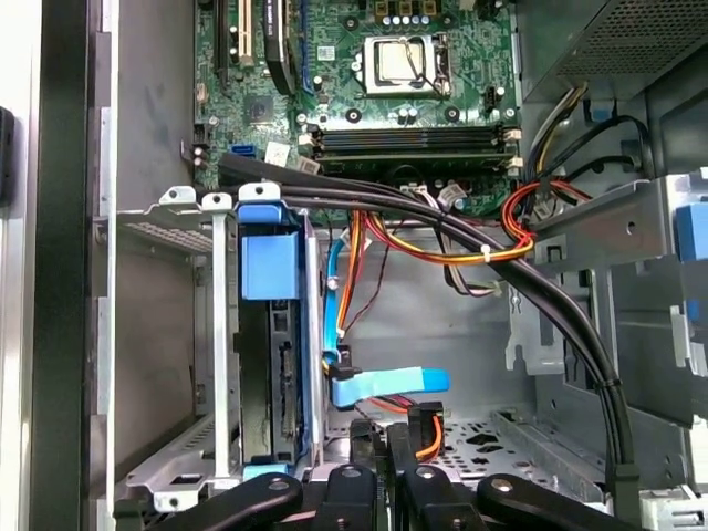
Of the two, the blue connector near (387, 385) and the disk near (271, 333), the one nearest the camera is the blue connector.
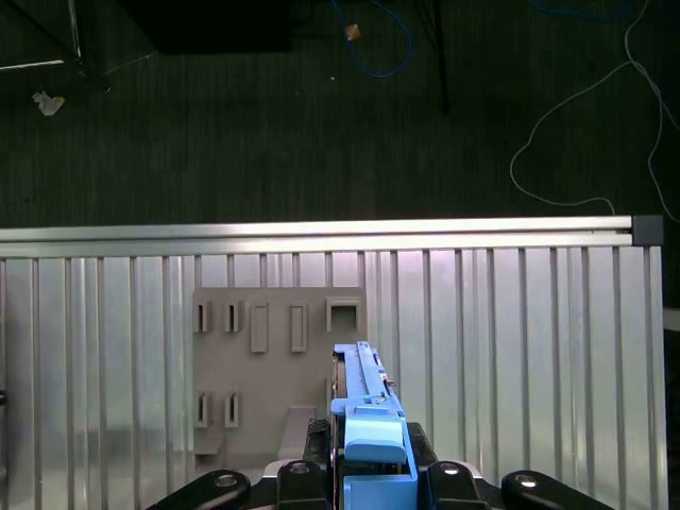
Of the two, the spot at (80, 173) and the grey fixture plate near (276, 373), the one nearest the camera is the grey fixture plate near (276, 373).
